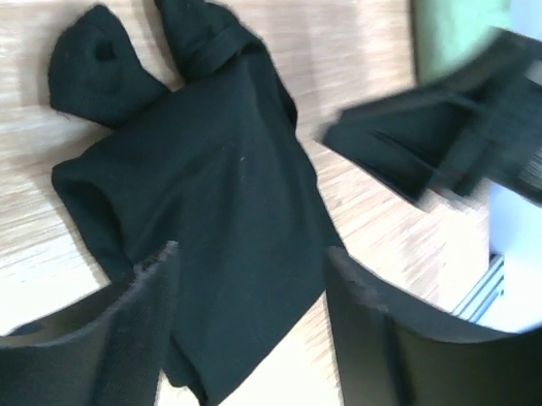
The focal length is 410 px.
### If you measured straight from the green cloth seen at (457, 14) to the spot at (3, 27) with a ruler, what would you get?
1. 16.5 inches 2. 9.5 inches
1

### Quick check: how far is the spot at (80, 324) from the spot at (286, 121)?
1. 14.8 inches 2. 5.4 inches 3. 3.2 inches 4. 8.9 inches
4

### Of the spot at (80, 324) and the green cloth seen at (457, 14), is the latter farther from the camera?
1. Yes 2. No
1

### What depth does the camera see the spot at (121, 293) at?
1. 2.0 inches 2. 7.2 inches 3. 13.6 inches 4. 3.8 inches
4

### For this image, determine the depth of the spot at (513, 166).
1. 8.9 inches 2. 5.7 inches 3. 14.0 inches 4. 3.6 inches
1

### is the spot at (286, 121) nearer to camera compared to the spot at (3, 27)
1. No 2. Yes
1

